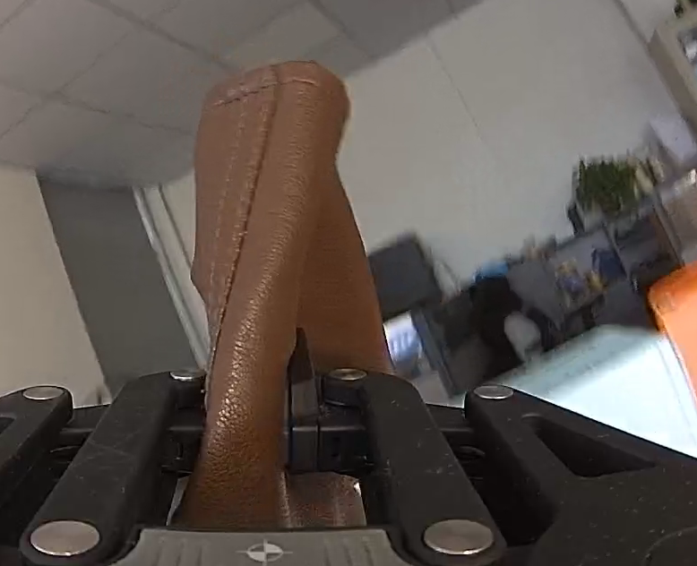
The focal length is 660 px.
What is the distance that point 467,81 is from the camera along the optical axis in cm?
402.5

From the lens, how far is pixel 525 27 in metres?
3.89

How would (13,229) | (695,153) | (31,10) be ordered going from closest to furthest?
(31,10), (13,229), (695,153)

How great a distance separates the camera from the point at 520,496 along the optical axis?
0.07 metres

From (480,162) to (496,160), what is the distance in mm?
102

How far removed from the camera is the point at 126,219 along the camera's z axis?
420.4 centimetres

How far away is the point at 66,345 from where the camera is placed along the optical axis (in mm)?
3245

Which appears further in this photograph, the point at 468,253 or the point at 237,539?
the point at 468,253

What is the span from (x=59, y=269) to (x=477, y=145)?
8.438 ft

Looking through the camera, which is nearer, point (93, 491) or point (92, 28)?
point (93, 491)

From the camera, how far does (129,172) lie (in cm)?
416.0

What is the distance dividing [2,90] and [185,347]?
84.14 inches

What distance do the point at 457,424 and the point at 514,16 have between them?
4301mm

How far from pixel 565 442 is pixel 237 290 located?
0.05 metres

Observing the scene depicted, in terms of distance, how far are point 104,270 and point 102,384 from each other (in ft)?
2.50

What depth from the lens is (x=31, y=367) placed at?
9.645 ft

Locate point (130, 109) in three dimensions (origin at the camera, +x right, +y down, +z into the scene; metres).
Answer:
(-1.161, -0.916, 3.352)

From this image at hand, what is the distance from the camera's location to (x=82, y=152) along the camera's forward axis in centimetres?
358.8

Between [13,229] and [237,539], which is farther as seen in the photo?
[13,229]

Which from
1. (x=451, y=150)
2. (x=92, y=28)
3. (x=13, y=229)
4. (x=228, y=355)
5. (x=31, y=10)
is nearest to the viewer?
(x=228, y=355)

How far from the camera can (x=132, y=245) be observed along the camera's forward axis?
4152 mm

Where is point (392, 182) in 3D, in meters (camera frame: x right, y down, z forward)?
(0.282, -0.627, 4.174)

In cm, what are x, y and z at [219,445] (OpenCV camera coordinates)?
(-1.7, 2.2, 8.8)
